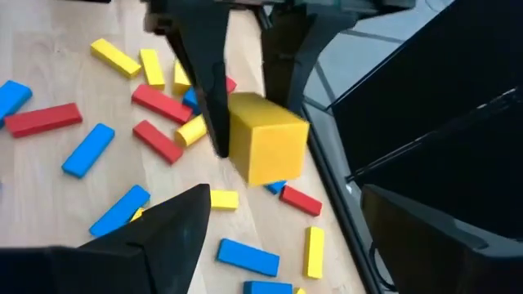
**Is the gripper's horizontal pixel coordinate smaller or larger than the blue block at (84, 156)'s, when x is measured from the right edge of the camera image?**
Smaller

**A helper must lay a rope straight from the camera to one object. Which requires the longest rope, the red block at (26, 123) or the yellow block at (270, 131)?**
The red block

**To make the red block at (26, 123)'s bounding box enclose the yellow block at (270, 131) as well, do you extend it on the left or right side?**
Right

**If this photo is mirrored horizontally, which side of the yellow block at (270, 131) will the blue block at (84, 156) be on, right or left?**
Right

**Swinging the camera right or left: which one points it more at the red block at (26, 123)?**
Left

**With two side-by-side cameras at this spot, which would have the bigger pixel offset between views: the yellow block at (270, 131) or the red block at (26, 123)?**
The yellow block

